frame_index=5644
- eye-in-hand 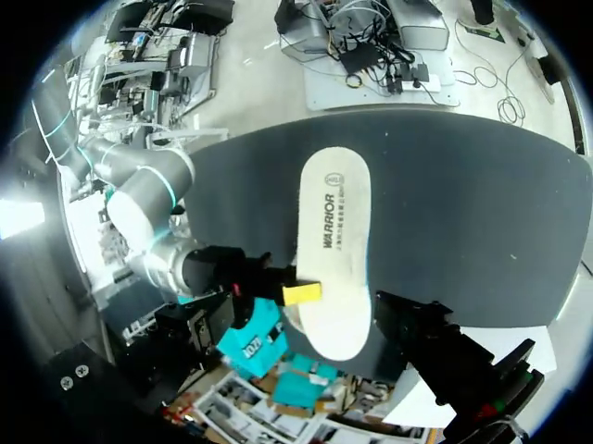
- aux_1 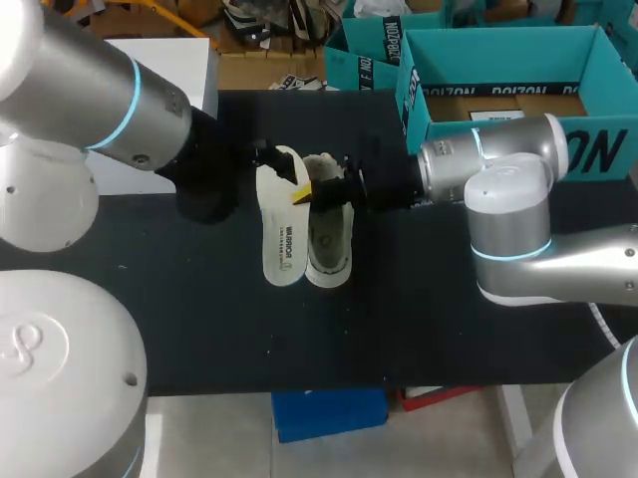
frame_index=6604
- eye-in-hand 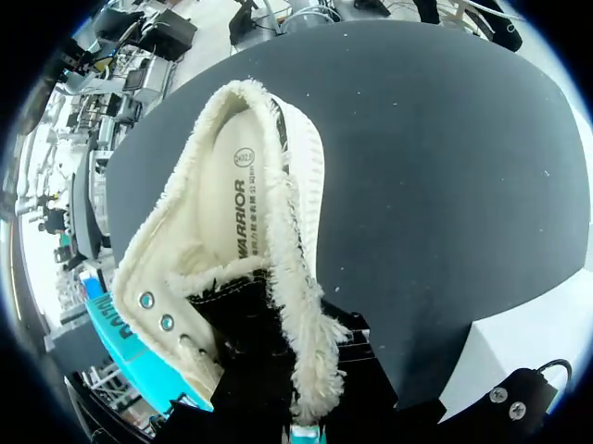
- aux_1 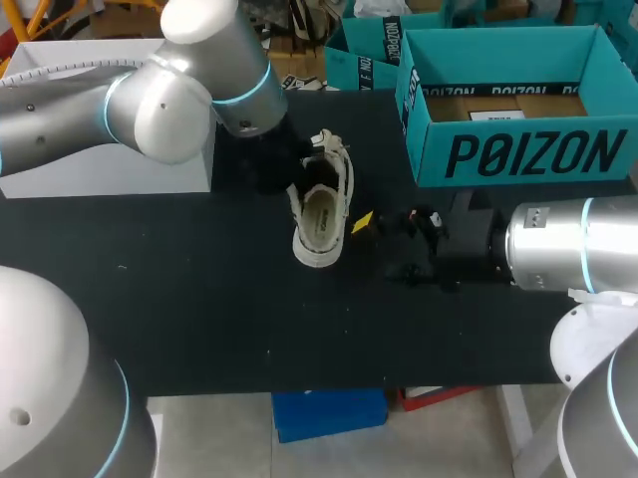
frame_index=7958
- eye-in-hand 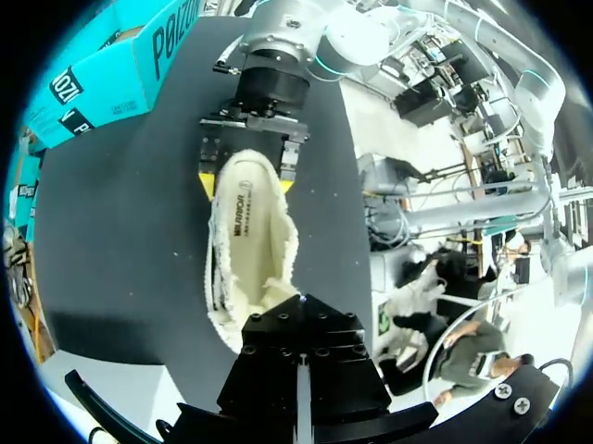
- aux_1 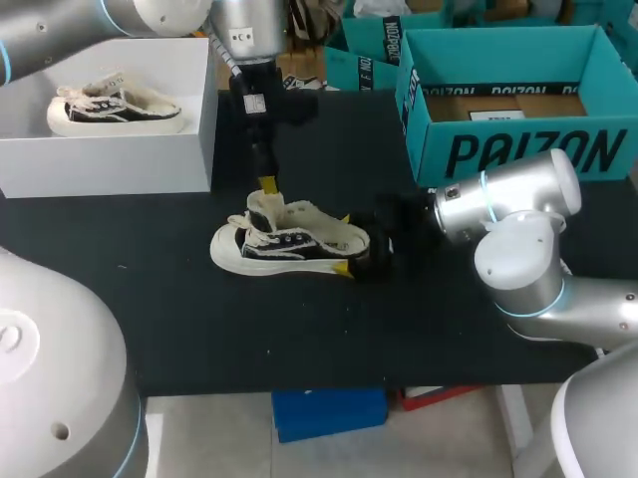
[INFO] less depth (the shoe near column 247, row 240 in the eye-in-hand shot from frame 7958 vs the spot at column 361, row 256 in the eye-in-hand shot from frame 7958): the shoe near column 247, row 240 in the eye-in-hand shot from frame 7958
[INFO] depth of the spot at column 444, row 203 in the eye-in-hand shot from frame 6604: 14 cm
